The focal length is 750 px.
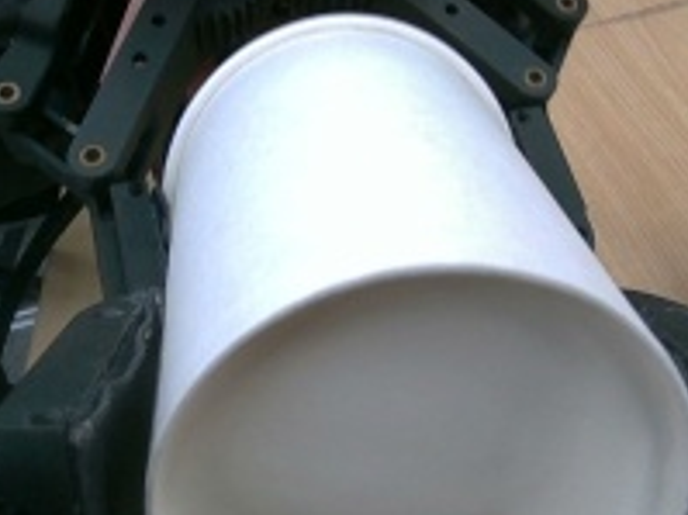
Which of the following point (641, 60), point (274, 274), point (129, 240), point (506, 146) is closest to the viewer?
point (274, 274)

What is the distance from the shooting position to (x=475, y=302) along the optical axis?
6.7 cm

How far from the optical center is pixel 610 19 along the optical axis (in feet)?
1.457

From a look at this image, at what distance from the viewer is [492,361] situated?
6.9 centimetres

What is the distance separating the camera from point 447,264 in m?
0.065

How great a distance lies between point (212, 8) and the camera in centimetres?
16.8

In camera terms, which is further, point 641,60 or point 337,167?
point 641,60

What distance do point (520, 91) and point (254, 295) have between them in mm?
110

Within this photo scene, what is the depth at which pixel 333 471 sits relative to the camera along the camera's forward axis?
0.234ft

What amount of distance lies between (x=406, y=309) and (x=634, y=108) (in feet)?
1.142

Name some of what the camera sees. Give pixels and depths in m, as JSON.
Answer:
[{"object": "cup", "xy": [402, 392], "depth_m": 0.069}]

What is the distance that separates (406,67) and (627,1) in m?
0.399

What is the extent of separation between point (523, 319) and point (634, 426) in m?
0.017

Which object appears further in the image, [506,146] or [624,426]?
[506,146]

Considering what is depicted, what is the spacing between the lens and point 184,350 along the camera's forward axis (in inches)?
2.81

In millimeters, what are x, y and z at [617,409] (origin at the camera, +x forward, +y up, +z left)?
(71, -14, -26)

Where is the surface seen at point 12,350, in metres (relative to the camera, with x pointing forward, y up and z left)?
(0.375, -0.048, 0.169)

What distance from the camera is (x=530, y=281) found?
6.5cm
